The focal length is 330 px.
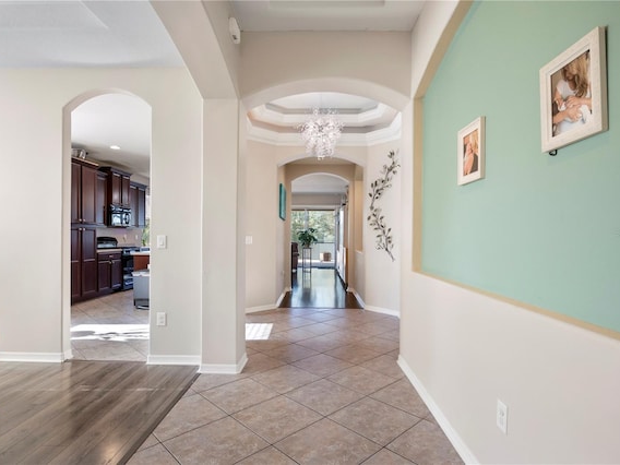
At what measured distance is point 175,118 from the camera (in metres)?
3.04

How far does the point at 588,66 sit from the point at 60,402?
3.34 metres

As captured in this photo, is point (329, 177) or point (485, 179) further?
point (329, 177)

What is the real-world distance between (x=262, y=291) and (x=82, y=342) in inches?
94.6

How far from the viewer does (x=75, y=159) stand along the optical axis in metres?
5.70

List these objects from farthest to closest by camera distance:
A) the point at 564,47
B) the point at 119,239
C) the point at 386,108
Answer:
1. the point at 119,239
2. the point at 386,108
3. the point at 564,47

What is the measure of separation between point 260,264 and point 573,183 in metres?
4.45

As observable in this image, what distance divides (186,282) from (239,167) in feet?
3.80

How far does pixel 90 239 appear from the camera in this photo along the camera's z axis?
20.0 ft

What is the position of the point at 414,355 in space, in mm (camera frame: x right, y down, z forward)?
(824, 972, 2624)

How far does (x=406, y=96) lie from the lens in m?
2.83

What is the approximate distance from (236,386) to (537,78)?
104 inches

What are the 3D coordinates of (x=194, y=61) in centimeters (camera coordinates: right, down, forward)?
(-81, -120, 229)

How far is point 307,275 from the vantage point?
33.7ft

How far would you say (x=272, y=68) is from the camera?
2823mm

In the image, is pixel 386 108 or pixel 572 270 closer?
pixel 572 270

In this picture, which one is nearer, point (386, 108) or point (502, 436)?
point (502, 436)

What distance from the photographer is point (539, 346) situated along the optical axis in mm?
1192

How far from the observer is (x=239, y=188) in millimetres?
2910

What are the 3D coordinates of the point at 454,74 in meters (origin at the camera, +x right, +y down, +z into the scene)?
(0.93, -1.01, 2.13)

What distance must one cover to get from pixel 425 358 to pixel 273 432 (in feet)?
3.81

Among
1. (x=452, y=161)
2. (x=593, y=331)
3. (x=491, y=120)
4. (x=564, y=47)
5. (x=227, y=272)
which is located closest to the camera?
(x=593, y=331)

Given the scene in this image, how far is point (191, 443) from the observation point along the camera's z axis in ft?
6.00
